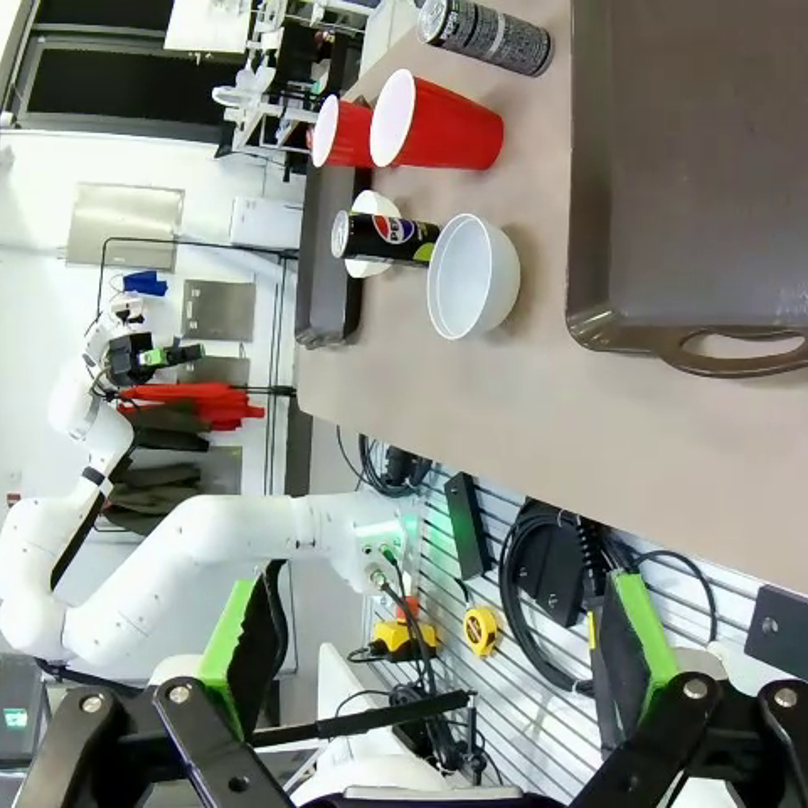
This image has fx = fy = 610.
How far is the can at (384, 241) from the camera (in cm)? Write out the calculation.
Actual span ≈ 4.5 cm
Edge pixels: (383, 259), (387, 217)
Apparent span = √((387 − 383)² + (259 − 217)²) = 42 px
Depth = focal length × actual span / apparent span = 610 × 4.5 / 42 = 65.4 cm
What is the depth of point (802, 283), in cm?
28.2
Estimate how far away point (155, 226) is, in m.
3.56
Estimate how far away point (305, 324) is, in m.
1.10
